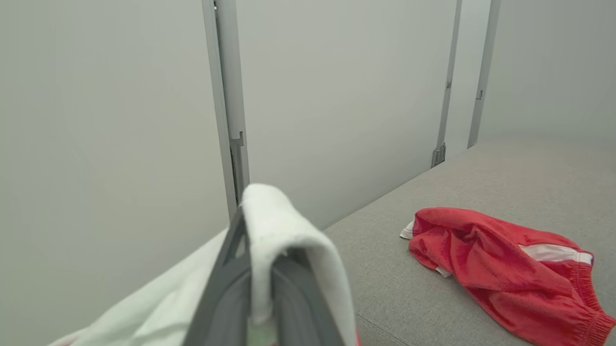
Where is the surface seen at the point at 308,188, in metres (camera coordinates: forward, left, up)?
(0.997, 0.000, -0.047)

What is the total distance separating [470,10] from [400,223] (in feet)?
3.763

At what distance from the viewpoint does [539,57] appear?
1.301m

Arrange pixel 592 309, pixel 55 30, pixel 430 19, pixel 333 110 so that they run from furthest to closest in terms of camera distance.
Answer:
pixel 430 19 → pixel 333 110 → pixel 55 30 → pixel 592 309

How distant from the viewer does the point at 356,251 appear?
1.855ft

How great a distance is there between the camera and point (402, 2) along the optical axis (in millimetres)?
1101

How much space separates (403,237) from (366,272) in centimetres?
10.6

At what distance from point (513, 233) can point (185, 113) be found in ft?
1.966

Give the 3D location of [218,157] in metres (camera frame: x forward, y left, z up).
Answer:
(0.736, 0.199, 0.036)

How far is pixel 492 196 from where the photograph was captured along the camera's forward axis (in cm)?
72.1

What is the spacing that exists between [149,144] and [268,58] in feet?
1.089

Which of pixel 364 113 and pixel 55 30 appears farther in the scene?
pixel 364 113

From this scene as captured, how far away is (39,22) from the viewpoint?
0.442 meters

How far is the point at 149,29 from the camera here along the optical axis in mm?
562

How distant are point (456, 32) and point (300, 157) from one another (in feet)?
3.144

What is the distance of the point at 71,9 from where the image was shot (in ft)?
1.536

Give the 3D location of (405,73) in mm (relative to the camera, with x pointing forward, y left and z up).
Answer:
(1229, -334, 346)

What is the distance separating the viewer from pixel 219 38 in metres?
0.682

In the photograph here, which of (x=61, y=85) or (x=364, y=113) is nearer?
(x=61, y=85)

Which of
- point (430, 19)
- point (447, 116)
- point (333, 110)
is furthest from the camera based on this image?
point (447, 116)

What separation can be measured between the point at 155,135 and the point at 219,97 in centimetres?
16.1

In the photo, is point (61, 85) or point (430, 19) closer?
point (61, 85)

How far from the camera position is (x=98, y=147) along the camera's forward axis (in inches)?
21.26
